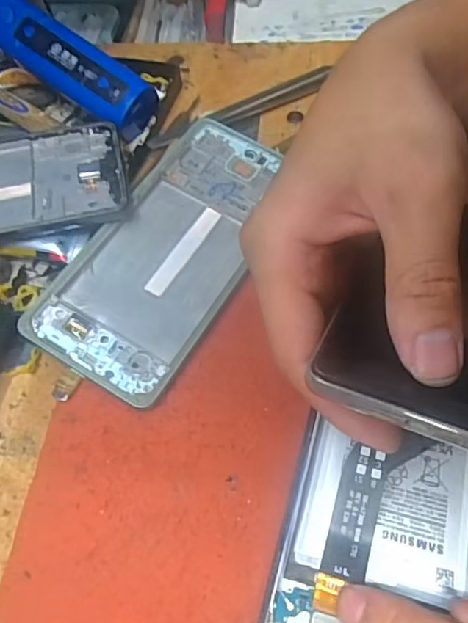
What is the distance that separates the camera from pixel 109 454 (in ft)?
0.795

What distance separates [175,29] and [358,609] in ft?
1.858

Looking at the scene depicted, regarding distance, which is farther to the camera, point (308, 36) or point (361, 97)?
point (308, 36)

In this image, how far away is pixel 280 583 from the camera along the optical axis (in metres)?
0.205

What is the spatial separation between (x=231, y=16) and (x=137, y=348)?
1.145 ft

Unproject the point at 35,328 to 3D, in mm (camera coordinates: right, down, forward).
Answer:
(-93, 8, 260)

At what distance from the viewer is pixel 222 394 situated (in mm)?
253

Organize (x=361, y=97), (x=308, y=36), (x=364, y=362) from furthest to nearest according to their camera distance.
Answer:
1. (x=308, y=36)
2. (x=364, y=362)
3. (x=361, y=97)

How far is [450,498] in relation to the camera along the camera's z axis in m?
0.212

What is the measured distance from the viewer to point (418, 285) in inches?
6.85

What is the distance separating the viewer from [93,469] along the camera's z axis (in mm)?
239

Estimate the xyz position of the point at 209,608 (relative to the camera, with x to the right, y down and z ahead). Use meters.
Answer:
(-0.009, 0.110, 0.209)

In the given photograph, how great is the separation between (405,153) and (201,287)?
0.132 meters

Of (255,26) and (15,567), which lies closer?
(15,567)

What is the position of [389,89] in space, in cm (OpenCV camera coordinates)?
(5.3, -7.5, 18.6)

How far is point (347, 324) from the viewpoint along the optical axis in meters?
0.217

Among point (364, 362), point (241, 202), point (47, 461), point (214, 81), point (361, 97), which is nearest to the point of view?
point (361, 97)

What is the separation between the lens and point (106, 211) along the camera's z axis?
28.1cm

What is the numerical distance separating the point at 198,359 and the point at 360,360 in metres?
0.081

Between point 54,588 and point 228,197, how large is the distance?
0.200 metres

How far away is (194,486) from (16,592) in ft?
0.254

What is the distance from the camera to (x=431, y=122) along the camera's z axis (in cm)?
17.6

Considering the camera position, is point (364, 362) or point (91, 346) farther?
point (91, 346)
